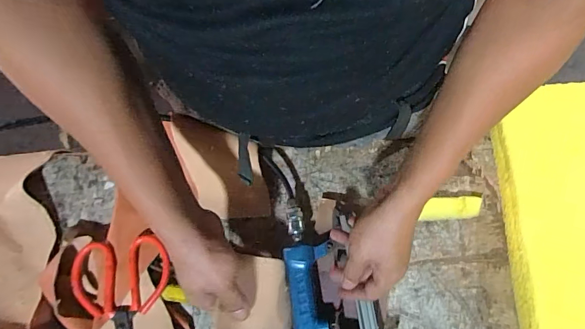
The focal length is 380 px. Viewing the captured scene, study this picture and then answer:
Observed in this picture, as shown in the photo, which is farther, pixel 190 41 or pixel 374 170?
pixel 374 170

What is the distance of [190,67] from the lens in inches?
11.85

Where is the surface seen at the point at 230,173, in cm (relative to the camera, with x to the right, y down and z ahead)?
(-8.1, 1.4, 55.0)

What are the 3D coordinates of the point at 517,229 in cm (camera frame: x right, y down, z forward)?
(29.4, 8.5, 45.4)

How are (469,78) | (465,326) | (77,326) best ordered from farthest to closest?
(77,326)
(465,326)
(469,78)

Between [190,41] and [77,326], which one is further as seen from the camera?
[77,326]

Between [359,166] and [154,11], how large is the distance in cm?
37.2

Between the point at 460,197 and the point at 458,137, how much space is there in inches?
7.45

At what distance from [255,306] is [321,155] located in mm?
234

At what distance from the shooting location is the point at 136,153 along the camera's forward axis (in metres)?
0.386

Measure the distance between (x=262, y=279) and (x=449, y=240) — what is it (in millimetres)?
260

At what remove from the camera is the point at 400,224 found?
0.371 meters

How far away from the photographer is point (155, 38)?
28.0 cm

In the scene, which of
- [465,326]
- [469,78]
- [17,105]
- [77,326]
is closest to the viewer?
[469,78]

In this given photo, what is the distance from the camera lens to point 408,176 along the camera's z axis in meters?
0.371

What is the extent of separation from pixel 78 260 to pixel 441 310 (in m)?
0.486

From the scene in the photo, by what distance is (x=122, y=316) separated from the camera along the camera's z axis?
51.7cm

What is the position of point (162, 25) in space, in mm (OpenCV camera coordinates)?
(-79, -87, 260)

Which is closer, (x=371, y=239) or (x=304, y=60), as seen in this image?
(x=304, y=60)

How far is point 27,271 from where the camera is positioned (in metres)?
0.579

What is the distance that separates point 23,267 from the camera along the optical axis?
0.592 metres

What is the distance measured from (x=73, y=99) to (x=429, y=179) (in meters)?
0.332

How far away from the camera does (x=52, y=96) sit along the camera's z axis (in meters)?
0.367
